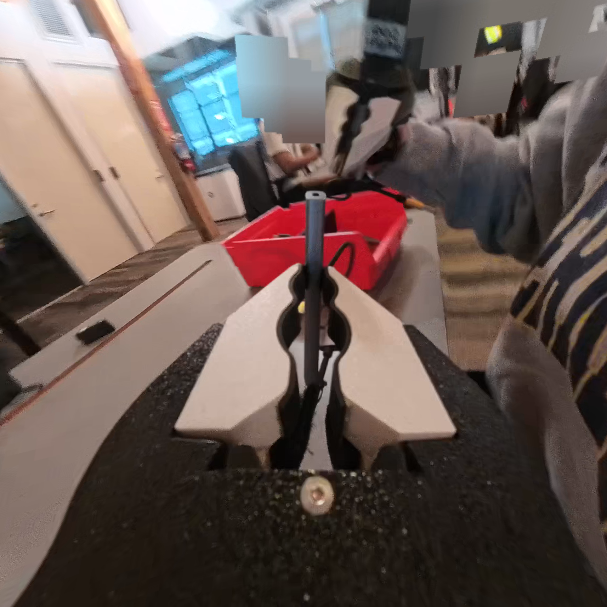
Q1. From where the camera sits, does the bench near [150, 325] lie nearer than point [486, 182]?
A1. nope

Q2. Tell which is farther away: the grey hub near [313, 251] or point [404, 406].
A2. the grey hub near [313, 251]

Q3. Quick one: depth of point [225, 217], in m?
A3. 4.823m

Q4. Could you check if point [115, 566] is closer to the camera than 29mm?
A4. nope

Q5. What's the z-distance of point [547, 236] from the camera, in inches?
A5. 13.4in

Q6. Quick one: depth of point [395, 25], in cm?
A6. 24.8cm

